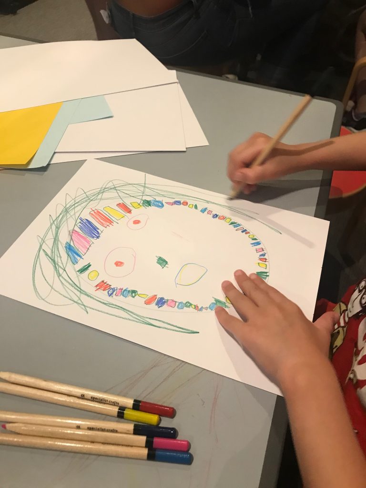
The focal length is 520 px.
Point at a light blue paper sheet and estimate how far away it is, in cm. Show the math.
Location: (54, 135)
Edges: (35, 167), (75, 100)
Span in the image = sqrt((75 - 35)**2 + (167 - 100)**2) = 78 px
True span ~ 10.3 cm
Distance = focal length * true span / span in the image = 520 * 10.3 / 78 = 68.7 cm
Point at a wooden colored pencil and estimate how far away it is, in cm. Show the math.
Location: (98, 436)
Edges: (2, 426), (189, 447)
Span in the image = sqrt((189 - 2)**2 + (447 - 426)**2) = 188 px
True span ~ 16.3 cm
Distance = focal length * true span / span in the image = 520 * 16.3 / 188 = 45.1 cm
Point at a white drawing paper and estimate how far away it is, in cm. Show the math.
Location: (132, 124)
Edges: (59, 143), (180, 111)
Span in the image = sqrt((180 - 59)**2 + (143 - 111)**2) = 125 px
True span ~ 16.9 cm
Distance = focal length * true span / span in the image = 520 * 16.9 / 125 = 70.3 cm
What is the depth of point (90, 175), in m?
0.642
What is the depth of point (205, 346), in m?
0.496
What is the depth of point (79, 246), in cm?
56.7
